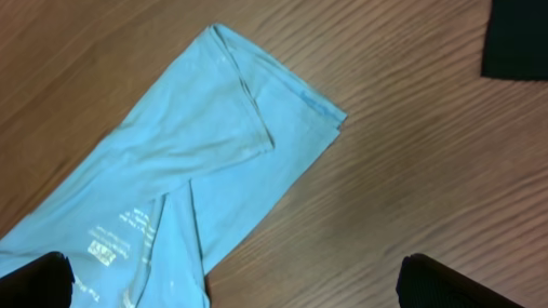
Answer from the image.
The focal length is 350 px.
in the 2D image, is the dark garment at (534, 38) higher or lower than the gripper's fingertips higher
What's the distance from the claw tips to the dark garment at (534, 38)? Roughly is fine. 15 inches
